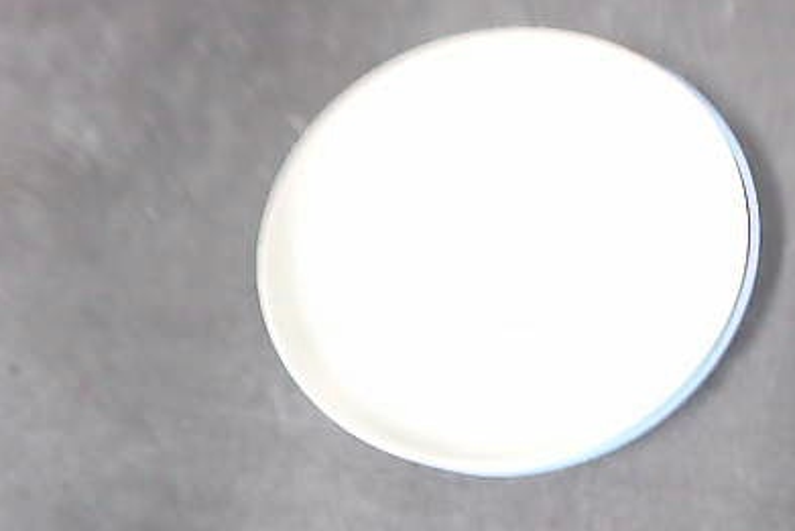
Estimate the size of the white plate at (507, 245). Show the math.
Real size ~ 20.2 cm
Edge pixels: (422, 463), (592, 38)
Size in pixels = sqrt((592 - 422)**2 + (463 - 38)**2) = 458 px
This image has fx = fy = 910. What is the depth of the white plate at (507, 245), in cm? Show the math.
Depth = focal length * real size / size in pixels = 910 * 20.2 / 458 = 40.1 cm
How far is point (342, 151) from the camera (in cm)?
42.2
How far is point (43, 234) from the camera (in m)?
0.478
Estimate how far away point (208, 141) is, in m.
0.471
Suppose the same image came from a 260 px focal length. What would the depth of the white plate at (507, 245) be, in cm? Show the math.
Depth = focal length * real size / size in pixels = 260 * 20.2 / 458 = 11.5 cm
